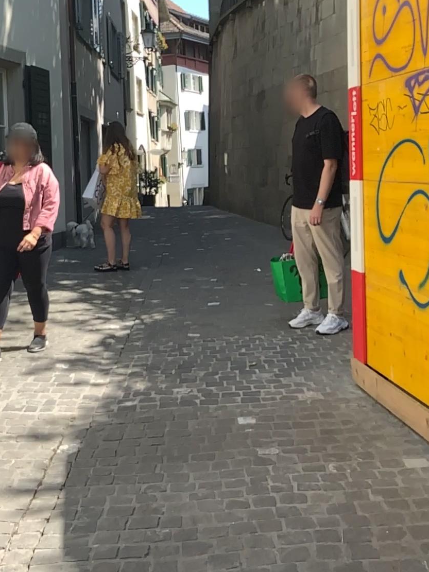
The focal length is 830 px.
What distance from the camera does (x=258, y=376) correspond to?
491cm

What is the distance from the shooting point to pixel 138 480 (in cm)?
348

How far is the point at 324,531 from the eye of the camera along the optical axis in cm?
296

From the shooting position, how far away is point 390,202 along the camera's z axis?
4083 mm

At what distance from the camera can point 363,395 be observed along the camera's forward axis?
174 inches

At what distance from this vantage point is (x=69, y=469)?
3.63 m

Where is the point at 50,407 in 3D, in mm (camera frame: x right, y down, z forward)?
(-876, 644, 4481)

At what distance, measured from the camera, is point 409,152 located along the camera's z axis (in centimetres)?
378

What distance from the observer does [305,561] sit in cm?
276

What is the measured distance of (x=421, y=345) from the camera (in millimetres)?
3821
